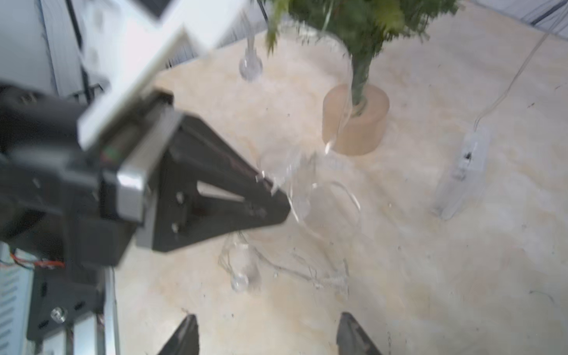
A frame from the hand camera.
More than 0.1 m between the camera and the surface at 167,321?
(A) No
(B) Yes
(B)
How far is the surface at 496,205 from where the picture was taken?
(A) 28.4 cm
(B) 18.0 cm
(A)
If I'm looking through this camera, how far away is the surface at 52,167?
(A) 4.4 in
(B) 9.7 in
(A)
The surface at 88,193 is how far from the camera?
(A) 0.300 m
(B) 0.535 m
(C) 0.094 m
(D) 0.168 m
(C)
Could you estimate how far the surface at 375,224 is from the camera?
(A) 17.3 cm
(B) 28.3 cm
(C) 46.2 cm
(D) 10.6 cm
(B)
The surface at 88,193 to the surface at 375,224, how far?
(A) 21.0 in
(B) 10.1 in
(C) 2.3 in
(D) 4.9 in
(B)
